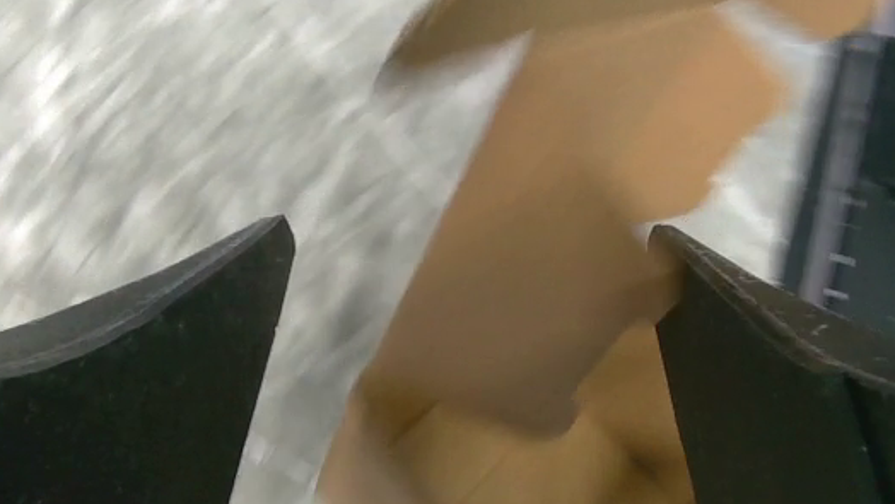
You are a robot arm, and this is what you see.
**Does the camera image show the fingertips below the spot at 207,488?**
No.

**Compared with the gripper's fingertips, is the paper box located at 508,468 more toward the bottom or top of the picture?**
The paper box located at 508,468 is nearer the bottom of the picture than the gripper's fingertips.

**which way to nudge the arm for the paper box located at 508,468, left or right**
Looks like right.

